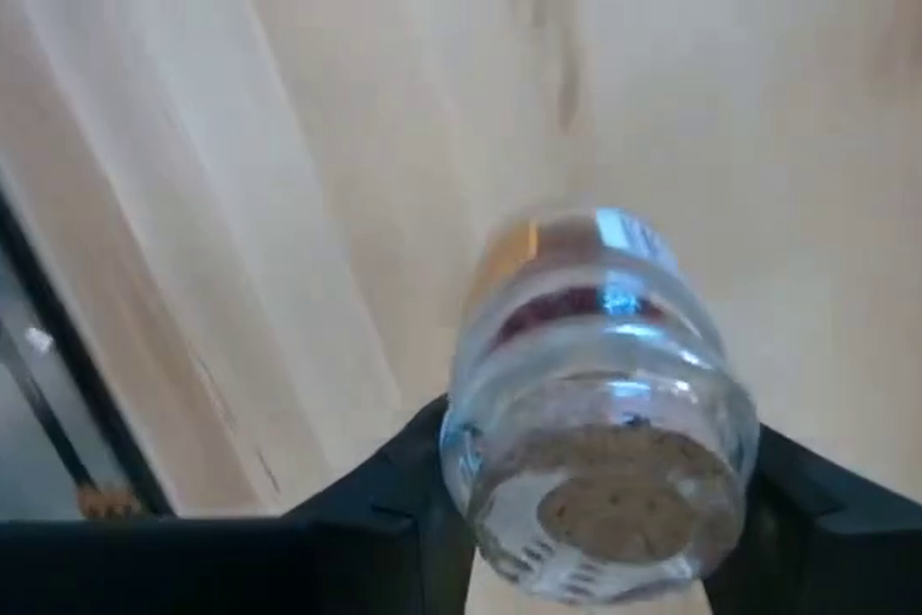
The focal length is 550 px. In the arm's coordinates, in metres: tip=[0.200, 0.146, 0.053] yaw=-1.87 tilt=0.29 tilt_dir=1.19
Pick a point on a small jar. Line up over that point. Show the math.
Small jar: at (603, 426)
Spot straight below the gripper: (577, 402)
Offset right in the picture ≈ 0.011 m
Offset up in the picture ≈ 0.022 m (measured in the arm's xy plane; from this camera angle, the point appears below the landing spot)
Picture right, in the arm's axes = (cos(yaw), sin(yaw)) = (cos(-1.87), sin(-1.87)) = (-0.295, -0.956)
Picture up, in the arm's axes = (-sin(yaw), cos(yaw)) = (0.956, -0.295)
Move = offset right × picture right + offset up × picture up = 0.011 × (-0.295, -0.956) + 0.022 × (0.956, -0.295) = (0.018, -0.017) m
Target = tip + move = (0.200, 0.146) + (0.018, -0.017) = (0.218, 0.129) m
Length of the move = √(0.018² + (-0.017)²) = 0.025 m
Lined up to begin with (within 0.02 m)? 0.025 ≥ 0.02, so no
